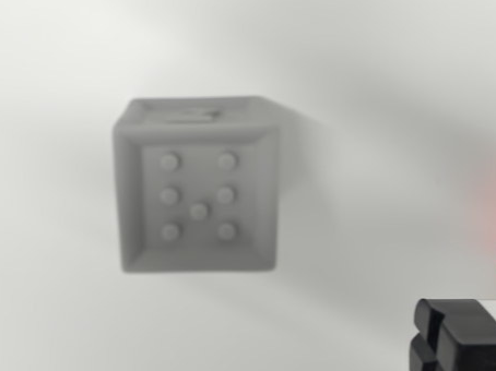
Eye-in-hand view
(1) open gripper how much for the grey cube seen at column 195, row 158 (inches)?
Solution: Maybe 2.1 in.
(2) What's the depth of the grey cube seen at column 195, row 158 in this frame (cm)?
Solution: Close to 18.6 cm.
